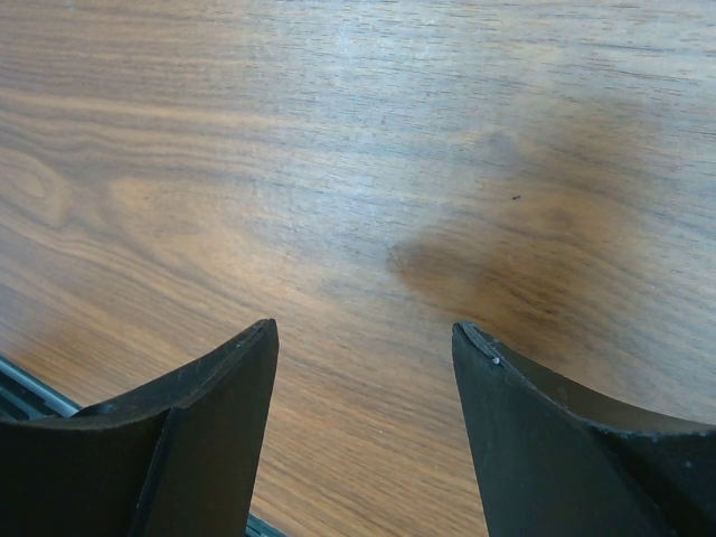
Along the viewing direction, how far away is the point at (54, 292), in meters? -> 0.315 m.
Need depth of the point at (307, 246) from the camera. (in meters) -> 0.201 m.
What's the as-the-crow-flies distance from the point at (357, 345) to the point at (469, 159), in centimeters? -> 9.7 cm.
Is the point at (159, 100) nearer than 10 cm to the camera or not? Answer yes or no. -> No.
